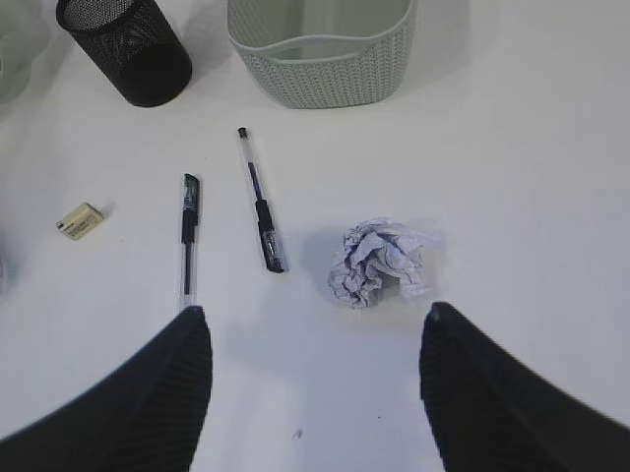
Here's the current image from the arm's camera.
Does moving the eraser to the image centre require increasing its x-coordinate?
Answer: yes
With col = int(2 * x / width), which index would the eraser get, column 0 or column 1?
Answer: column 0
